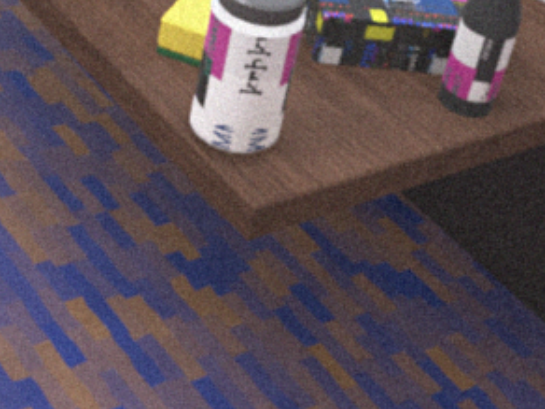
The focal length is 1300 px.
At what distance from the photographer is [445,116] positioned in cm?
96.6

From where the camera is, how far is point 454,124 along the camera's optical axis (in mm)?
961

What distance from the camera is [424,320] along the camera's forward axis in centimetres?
176.4

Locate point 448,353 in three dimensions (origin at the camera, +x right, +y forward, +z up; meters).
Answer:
(0.233, 1.720, -0.197)

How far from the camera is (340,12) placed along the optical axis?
0.973m

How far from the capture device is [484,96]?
0.961 meters

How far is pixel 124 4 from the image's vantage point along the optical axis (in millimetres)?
1007

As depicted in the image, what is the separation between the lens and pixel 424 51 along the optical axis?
99.7cm

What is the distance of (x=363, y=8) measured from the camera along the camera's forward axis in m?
0.984
